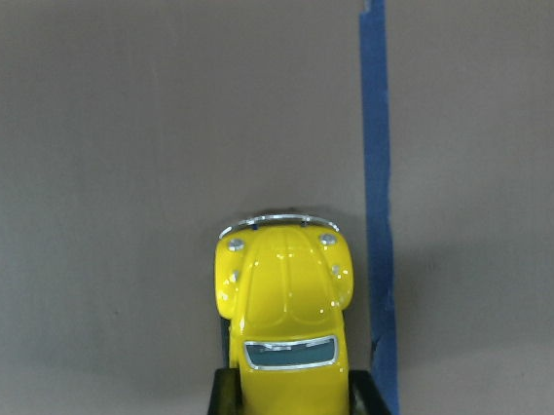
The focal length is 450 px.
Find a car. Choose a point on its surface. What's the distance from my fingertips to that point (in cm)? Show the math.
Where the fingertips would meet: pixel (291, 397), depth ~ 16.0 cm
Car: pixel (283, 265), depth ~ 15.1 cm
Forward = object depth - fingertip depth = 15.1 - 16.0 = -0.9 cm
Right of the fingertips ~ -0.3 cm
Down from the fingertips ~ -4.7 cm
Total distance = sqrt(forward**2 + right**2 + down**2) = sqrt((-0.9)**2 + (-0.3)**2 + (-4.7)**2) = 4.8 cm
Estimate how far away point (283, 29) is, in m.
0.162
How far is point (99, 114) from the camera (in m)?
0.161
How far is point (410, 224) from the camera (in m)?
0.175
